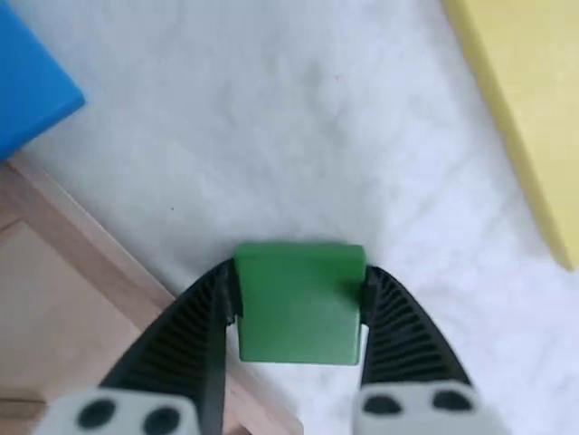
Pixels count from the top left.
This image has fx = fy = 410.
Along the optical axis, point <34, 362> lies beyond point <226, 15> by 29 millimeters.
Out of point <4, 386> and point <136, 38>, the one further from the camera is point <4, 386>.
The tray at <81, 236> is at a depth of 111 millimeters.
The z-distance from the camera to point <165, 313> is 101 millimeters.
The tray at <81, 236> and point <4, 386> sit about 64 millimeters from each other.
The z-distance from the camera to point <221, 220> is 117 millimeters.
